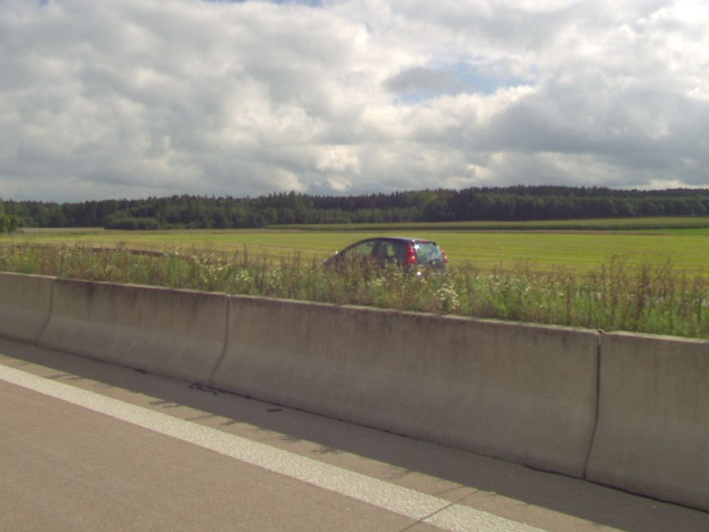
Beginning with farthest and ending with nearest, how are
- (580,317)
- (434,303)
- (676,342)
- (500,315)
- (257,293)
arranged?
(257,293), (434,303), (500,315), (580,317), (676,342)

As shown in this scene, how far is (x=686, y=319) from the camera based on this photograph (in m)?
4.29

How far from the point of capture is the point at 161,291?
23.9 feet

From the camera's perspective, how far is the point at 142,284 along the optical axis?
835cm

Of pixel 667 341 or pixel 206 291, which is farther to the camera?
pixel 206 291

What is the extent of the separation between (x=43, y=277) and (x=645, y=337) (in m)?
7.89

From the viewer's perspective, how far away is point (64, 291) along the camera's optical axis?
8609 millimetres

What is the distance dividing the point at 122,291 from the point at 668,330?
18.3ft

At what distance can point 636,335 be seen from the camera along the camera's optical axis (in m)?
4.19

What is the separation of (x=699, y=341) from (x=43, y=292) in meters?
7.64

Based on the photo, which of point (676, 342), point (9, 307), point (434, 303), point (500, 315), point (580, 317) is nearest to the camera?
point (676, 342)

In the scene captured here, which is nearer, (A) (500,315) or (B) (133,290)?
(A) (500,315)

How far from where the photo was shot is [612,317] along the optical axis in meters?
4.58

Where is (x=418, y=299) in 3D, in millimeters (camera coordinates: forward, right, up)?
(5481, 477, -238)

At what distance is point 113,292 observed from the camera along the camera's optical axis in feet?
26.3

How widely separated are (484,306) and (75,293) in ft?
17.7

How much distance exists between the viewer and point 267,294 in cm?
690

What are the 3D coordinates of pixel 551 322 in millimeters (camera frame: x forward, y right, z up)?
(4805, 1292, -354)

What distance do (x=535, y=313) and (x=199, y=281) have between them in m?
3.95

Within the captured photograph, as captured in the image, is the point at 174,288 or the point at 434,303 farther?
the point at 174,288

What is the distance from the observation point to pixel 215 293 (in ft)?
23.2

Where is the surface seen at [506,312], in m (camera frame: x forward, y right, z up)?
(5.08, 1.05, -0.30)

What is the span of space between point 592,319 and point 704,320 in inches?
30.7
